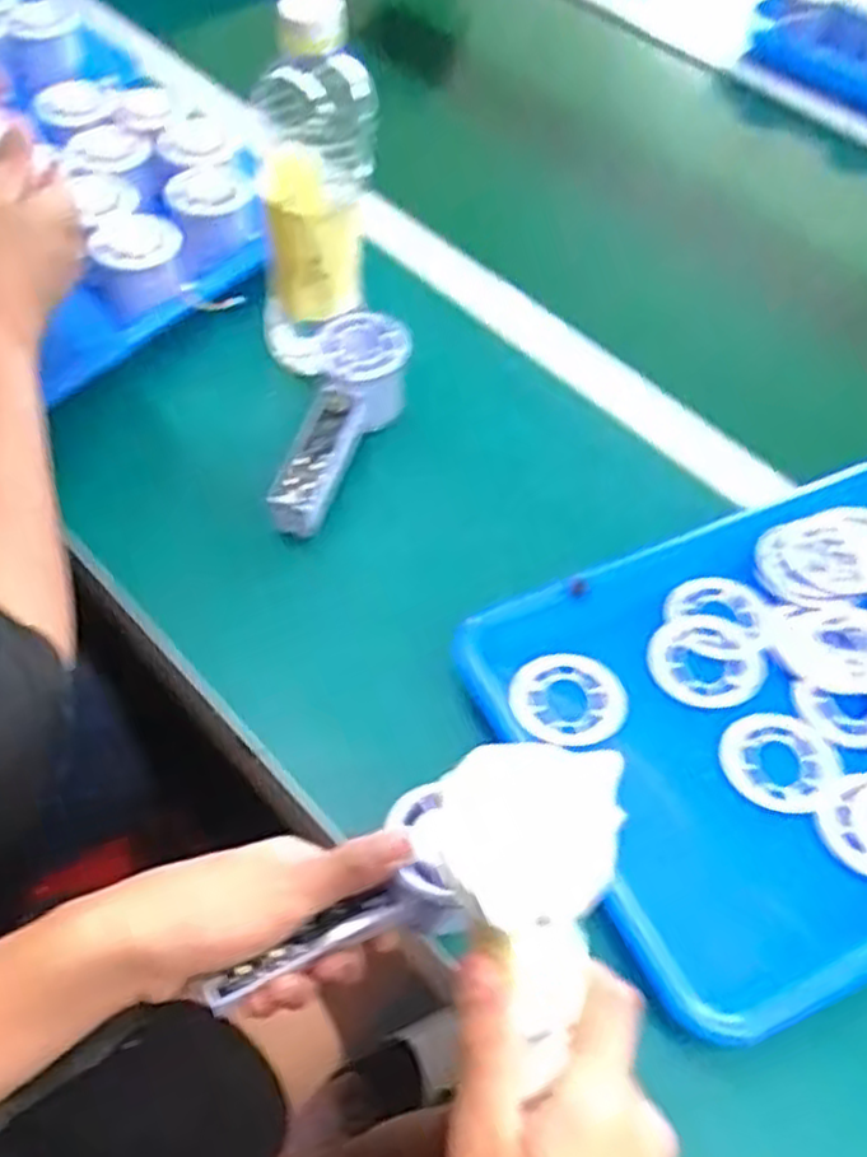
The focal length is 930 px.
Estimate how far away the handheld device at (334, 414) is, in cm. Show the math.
Endpoints: (380, 312), (306, 540)
Actual size ≈ 15.3 cm
Apparent size = √((380 - 306)² + (540 - 312)²) = 240 px
Distance = focal length · actual size / apparent size = 930 · 15.3 / 240 = 59.3 cm
